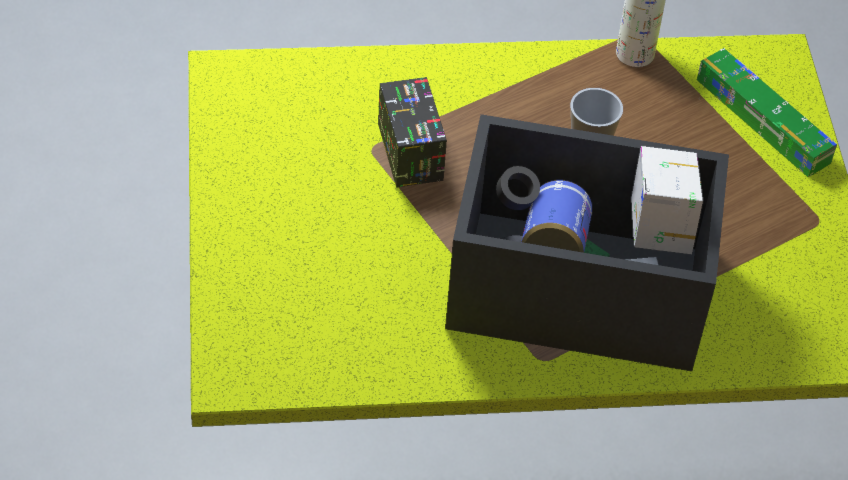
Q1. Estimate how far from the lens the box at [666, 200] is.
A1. ~211 cm

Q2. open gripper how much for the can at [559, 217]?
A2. ~7 cm

